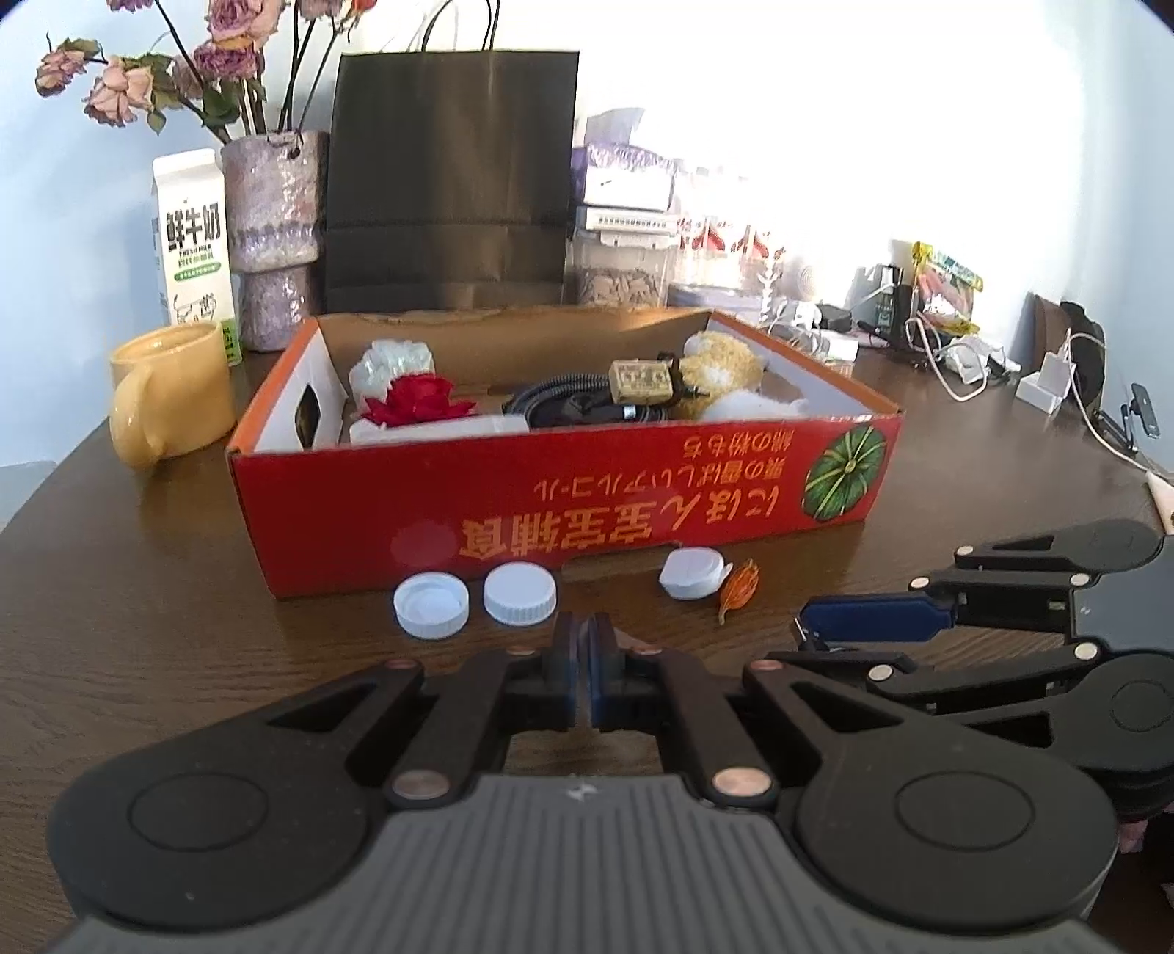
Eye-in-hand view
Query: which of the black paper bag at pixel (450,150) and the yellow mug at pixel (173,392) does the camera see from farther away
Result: black paper bag
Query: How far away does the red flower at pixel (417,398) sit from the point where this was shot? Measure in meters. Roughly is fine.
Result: 0.28
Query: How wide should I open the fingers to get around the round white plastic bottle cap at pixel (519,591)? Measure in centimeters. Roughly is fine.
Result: 3
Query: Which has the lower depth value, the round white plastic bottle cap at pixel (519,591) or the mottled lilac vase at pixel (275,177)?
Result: round white plastic bottle cap
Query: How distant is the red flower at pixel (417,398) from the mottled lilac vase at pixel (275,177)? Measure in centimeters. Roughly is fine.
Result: 37
